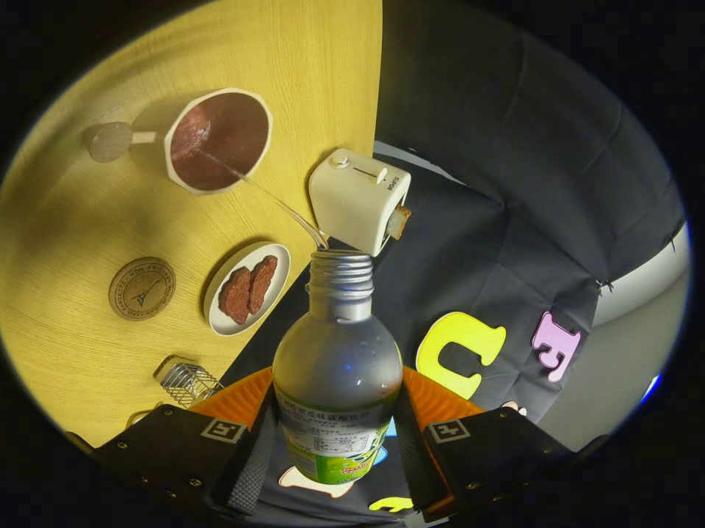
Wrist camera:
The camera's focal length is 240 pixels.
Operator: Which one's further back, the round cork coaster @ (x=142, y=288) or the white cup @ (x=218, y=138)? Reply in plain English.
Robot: It's the round cork coaster.
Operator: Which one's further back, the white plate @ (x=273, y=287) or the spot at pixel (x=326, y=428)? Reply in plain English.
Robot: It's the white plate @ (x=273, y=287).
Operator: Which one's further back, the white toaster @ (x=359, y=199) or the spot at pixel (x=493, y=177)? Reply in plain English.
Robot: It's the spot at pixel (x=493, y=177).
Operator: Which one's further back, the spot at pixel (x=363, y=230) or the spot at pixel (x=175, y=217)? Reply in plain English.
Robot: It's the spot at pixel (x=363, y=230).
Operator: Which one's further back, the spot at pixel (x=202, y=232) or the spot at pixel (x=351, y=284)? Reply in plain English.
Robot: It's the spot at pixel (x=202, y=232).
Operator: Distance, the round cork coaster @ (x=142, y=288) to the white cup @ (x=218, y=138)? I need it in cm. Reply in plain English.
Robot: I get 20.5 cm.
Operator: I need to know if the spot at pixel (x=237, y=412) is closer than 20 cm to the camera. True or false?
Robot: true
